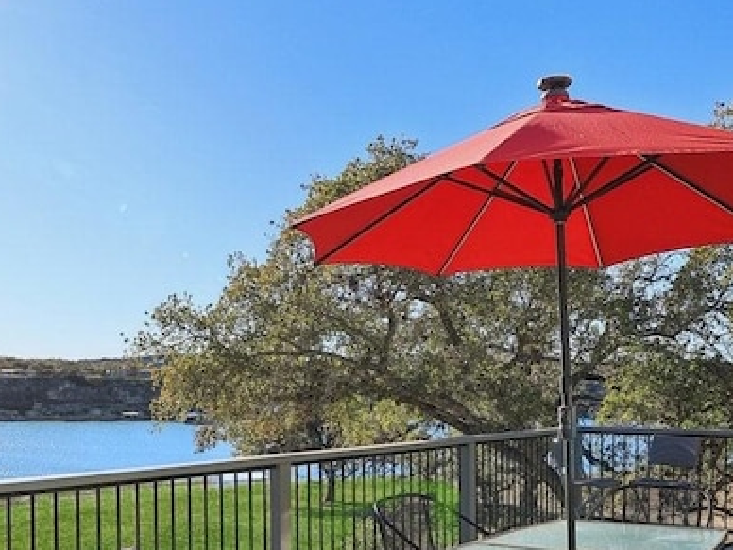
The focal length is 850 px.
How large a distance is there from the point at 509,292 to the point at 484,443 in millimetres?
6060

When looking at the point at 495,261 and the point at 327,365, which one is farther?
the point at 327,365

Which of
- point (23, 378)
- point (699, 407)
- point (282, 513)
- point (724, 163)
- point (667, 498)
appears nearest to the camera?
point (724, 163)

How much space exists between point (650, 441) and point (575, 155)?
4.52 metres

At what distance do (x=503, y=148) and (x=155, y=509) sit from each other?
245 cm

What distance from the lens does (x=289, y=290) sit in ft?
40.4

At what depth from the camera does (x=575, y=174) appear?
3.84 metres

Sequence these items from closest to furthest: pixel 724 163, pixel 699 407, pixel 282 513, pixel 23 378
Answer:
pixel 724 163
pixel 282 513
pixel 699 407
pixel 23 378

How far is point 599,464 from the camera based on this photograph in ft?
26.1

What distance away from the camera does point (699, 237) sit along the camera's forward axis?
13.7 feet

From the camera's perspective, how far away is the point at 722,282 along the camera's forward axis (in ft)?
37.7

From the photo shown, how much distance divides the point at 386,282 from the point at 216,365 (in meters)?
2.70

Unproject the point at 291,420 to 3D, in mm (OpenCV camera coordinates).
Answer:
(-1088, 2115, 12222)

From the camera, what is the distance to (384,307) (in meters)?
12.3

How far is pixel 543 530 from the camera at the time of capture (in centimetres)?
365

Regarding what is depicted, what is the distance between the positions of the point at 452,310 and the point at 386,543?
8661 mm

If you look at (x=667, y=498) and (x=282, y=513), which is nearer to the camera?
(x=282, y=513)

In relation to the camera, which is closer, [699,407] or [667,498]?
[667,498]

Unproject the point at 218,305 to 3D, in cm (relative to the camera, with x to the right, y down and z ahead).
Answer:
(-217, 44, 1228)

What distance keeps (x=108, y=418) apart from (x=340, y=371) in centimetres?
483

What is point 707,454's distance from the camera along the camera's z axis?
9.96m

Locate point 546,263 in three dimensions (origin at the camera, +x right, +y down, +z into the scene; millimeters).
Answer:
(920, -55, 4435)

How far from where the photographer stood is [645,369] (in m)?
11.0
